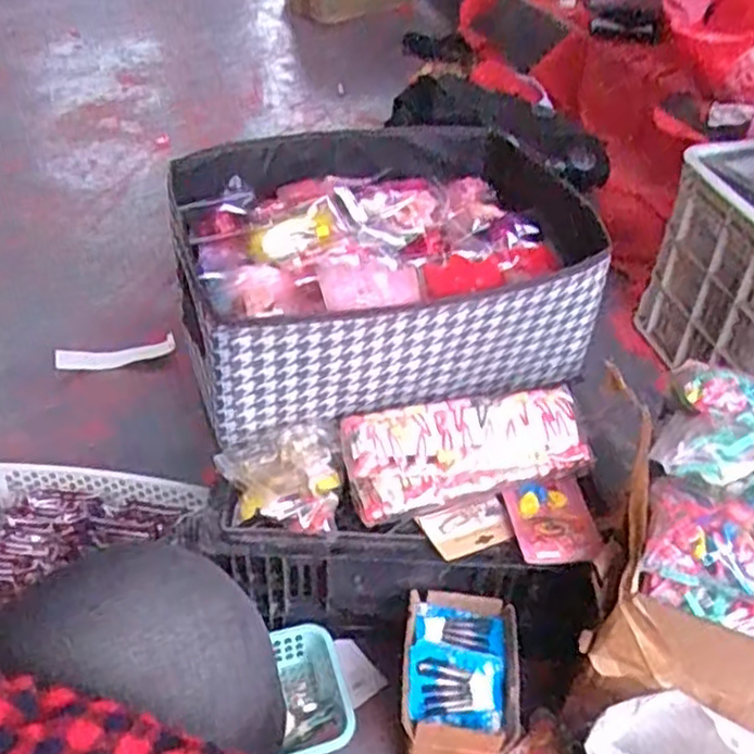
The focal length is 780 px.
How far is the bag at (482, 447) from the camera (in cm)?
74.4
